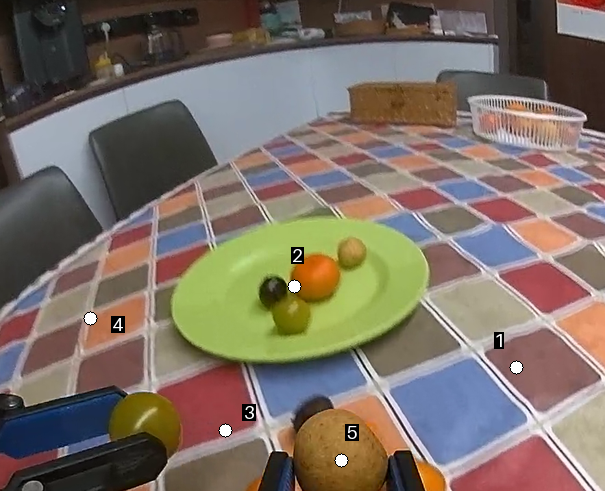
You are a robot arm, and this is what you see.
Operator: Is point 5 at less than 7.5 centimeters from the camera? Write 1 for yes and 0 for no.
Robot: 0
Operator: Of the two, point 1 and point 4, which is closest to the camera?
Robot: point 1
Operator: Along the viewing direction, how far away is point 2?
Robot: about 34.1 centimeters
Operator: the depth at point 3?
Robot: about 24.2 centimeters
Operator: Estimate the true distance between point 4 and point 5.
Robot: about 37.7 centimeters
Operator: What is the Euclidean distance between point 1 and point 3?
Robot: about 19.8 centimeters
